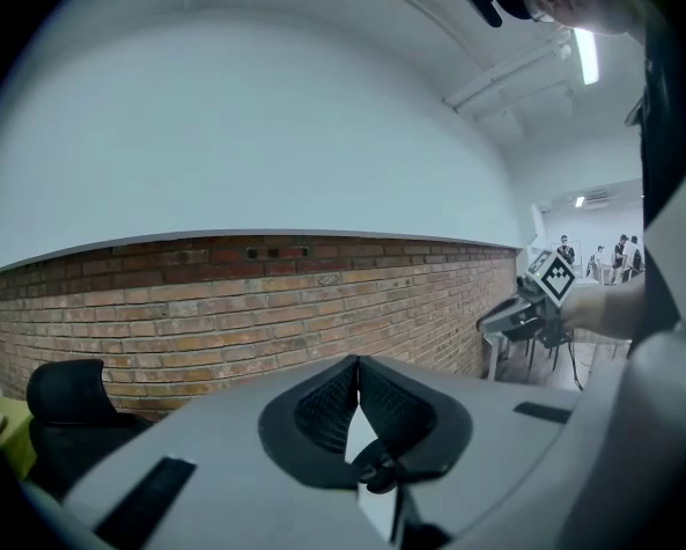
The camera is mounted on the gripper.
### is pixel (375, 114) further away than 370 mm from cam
yep

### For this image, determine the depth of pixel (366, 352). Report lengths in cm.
78.3 cm

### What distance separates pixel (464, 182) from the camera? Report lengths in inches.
41.4 in

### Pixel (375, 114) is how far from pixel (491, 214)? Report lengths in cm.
138.5 cm

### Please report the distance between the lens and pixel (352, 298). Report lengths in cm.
76.4 cm

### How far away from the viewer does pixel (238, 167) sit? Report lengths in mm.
442 mm

